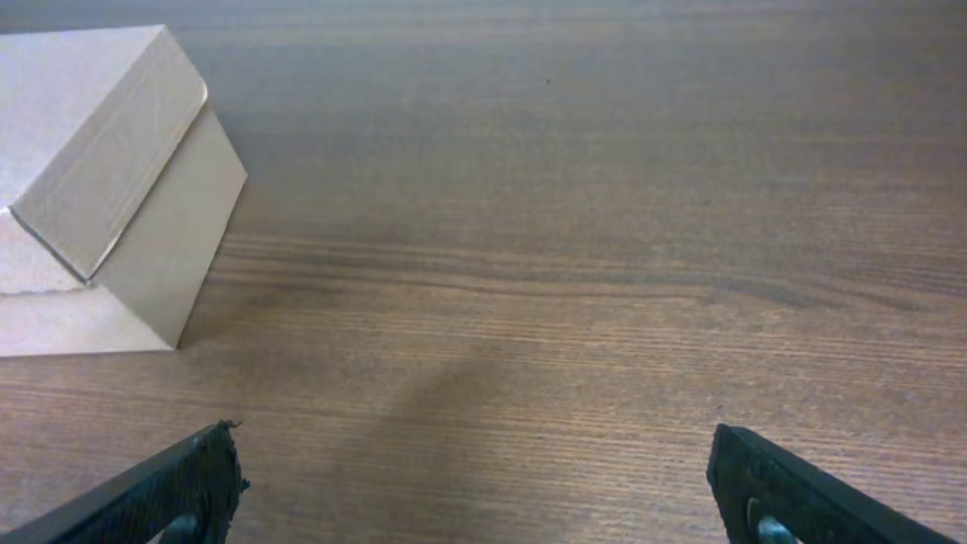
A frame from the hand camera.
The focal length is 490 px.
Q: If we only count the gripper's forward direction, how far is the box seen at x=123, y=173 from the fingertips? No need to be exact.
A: 14 cm
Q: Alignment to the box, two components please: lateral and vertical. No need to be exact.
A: left by 16 cm and up by 2 cm
